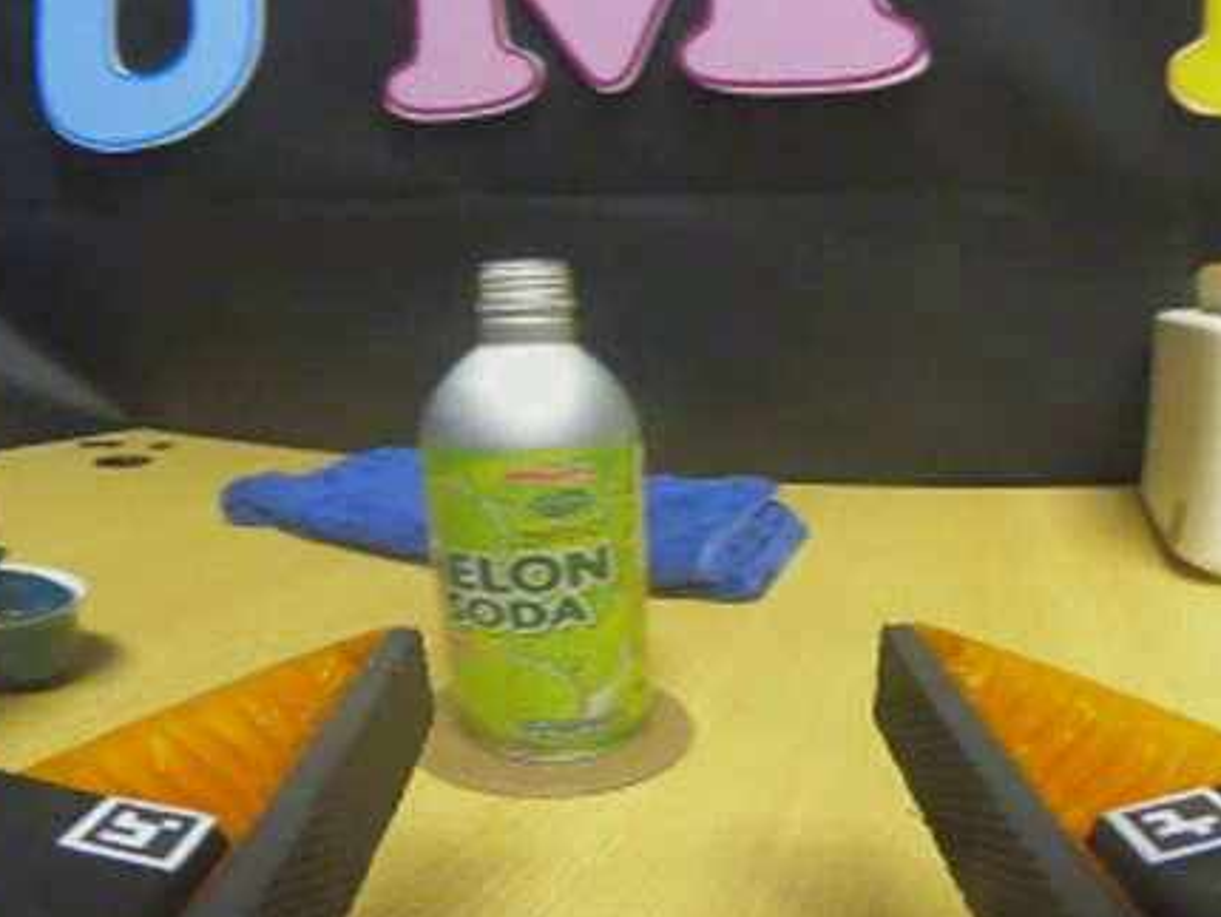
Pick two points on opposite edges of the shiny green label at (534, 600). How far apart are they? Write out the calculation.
Actual size ≈ 6.6 cm
Endpoints: (440, 605), (647, 595)
Apparent size = √((647 − 440)² + (605 − 595)²) = 207 px
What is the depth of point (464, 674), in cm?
26.7
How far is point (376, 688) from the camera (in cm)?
12.1
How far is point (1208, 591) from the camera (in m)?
0.359
